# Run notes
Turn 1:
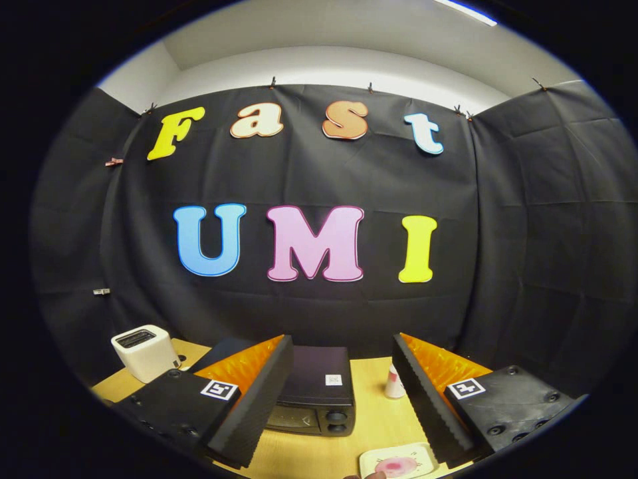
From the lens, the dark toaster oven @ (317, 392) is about 28.1 cm away.
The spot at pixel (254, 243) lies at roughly 78.8 cm from the camera.
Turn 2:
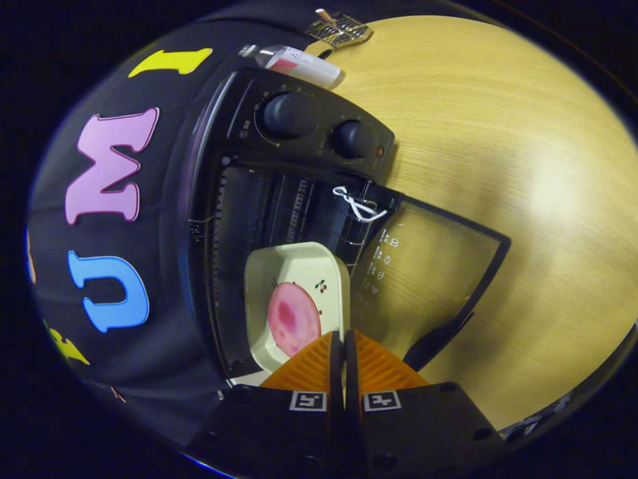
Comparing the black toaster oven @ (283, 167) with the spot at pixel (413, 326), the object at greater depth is the spot at pixel (413, 326).
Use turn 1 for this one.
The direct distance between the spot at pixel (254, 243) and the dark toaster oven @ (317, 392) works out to 62.2 cm.
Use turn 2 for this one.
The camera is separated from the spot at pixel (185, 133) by 46.2 cm.
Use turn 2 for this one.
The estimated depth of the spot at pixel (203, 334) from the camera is 15.8 cm.
